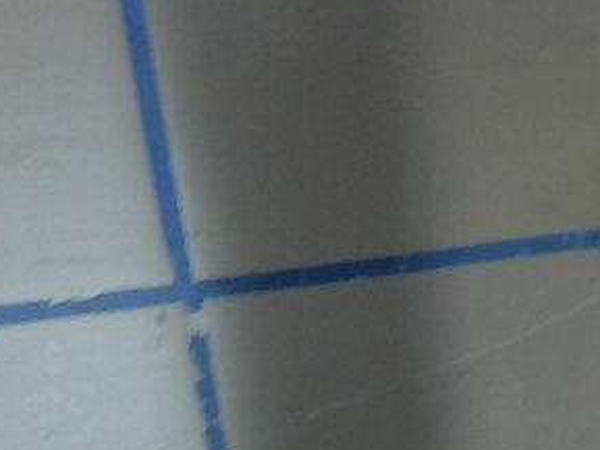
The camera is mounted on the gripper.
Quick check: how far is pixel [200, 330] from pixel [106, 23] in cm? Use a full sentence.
The vector from pixel [200, 330] to pixel [106, 23] has a length of 14.5 cm.

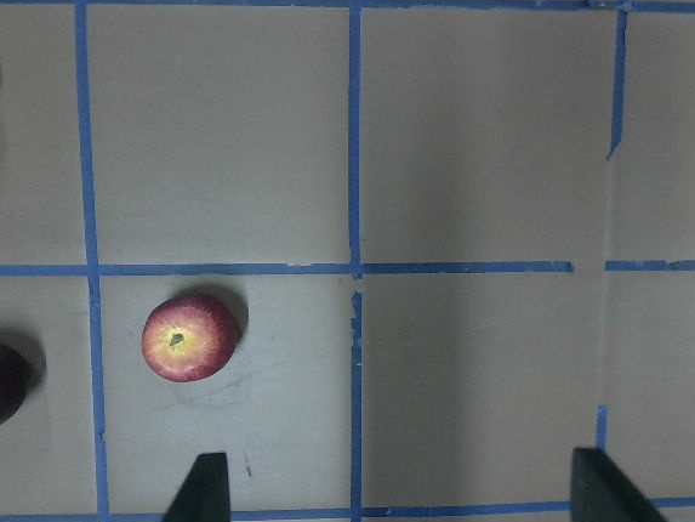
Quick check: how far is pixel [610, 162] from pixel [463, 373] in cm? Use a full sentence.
The vector from pixel [610, 162] to pixel [463, 373] has a length of 23.9 cm.

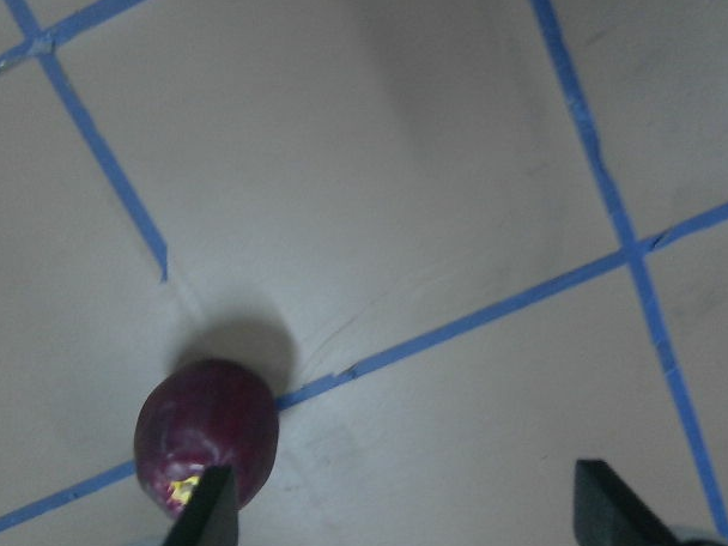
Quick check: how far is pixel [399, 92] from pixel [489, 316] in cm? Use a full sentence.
The vector from pixel [399, 92] to pixel [489, 316] has a length of 13.7 cm.

